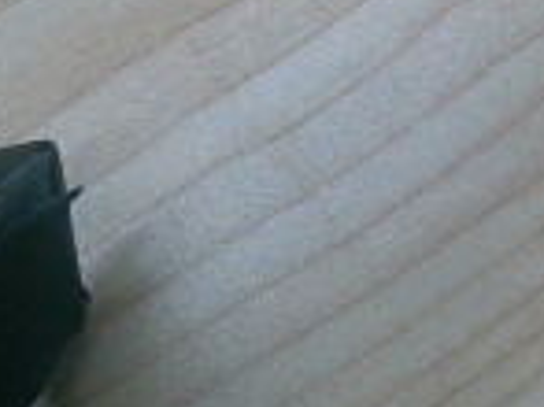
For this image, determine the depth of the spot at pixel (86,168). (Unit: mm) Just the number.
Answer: 109
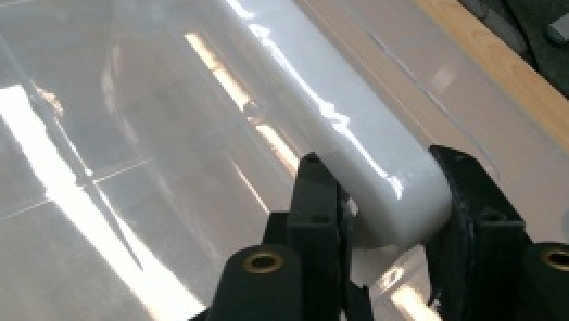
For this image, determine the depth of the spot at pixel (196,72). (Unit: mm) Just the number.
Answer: 374
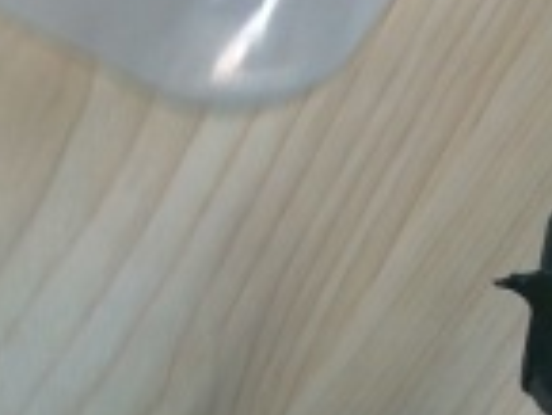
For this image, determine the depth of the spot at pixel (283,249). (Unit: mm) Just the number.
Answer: 151
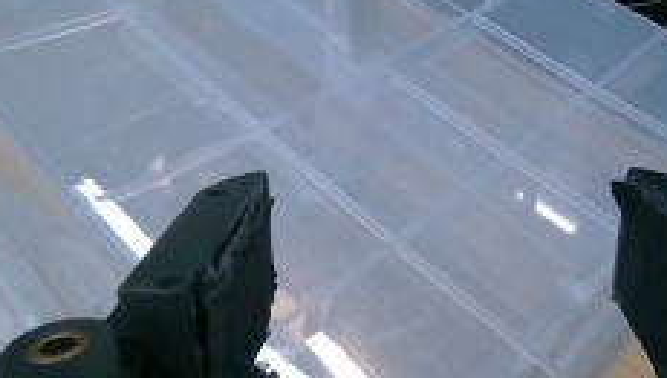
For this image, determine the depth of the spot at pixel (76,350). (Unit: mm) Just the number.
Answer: 67
